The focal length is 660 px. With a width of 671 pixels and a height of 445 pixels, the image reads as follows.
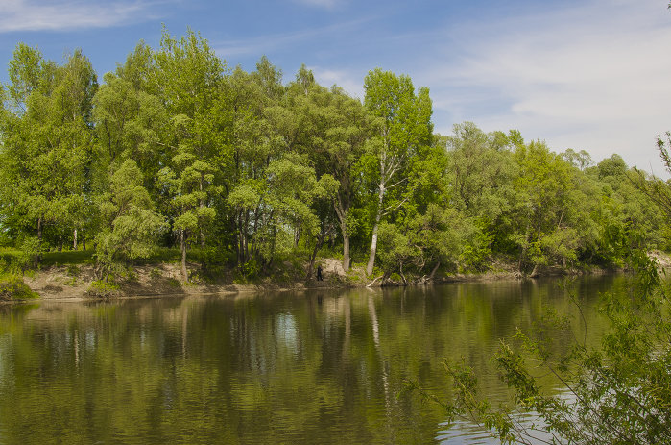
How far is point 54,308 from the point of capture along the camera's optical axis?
47.3 meters

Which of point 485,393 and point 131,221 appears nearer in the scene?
point 485,393

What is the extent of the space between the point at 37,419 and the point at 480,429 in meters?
10.9

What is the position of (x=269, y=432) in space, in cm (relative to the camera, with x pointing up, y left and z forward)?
(-483, 152, 1524)

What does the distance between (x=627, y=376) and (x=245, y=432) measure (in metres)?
10.0

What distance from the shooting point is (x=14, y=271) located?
5329 centimetres

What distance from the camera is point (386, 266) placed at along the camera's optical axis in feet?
222

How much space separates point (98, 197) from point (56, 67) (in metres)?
18.3

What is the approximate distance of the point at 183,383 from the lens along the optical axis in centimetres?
2074

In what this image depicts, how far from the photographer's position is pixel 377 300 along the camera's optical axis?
50363mm

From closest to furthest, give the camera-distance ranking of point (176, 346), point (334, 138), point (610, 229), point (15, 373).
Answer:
1. point (610, 229)
2. point (15, 373)
3. point (176, 346)
4. point (334, 138)

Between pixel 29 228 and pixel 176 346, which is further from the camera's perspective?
pixel 29 228

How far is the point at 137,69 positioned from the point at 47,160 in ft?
57.0

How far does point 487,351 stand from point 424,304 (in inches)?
854

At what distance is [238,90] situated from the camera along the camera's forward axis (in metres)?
64.2

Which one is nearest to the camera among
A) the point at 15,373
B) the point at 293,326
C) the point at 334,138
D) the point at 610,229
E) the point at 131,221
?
the point at 610,229

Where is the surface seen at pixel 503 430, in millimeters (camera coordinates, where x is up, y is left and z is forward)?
(-2377, -1929, 7588)

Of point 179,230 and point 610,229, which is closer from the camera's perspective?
point 610,229

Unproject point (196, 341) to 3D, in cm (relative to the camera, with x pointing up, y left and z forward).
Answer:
(-535, 626, 2976)

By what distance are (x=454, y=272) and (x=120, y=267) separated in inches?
1447

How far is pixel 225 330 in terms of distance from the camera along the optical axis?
1332 inches

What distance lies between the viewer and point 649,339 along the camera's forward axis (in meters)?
8.50

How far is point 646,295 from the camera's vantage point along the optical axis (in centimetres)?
772
